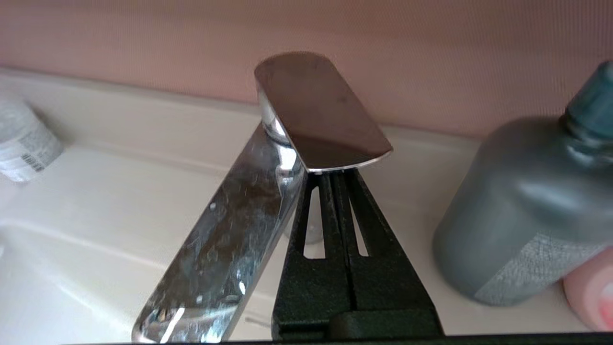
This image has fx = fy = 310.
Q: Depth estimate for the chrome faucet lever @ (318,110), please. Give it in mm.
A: 130 millimeters
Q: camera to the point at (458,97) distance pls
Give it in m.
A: 0.212 meters
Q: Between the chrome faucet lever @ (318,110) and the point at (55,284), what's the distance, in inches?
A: 13.4 inches
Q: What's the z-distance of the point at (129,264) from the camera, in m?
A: 0.250 meters
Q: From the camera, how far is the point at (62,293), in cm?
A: 30.7 centimeters
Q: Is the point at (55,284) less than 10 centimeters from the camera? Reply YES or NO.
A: NO
